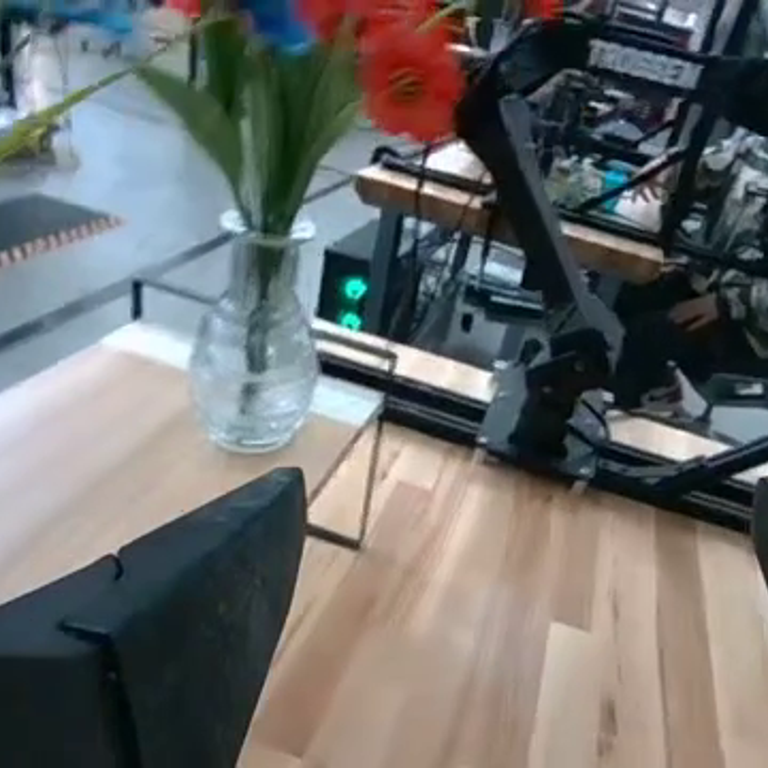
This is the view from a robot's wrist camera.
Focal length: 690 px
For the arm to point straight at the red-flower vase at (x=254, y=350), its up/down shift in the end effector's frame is 56 millimetres down.
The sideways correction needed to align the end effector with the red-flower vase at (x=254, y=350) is 136 millimetres to the left.
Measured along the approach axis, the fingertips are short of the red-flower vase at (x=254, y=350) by 274 millimetres.
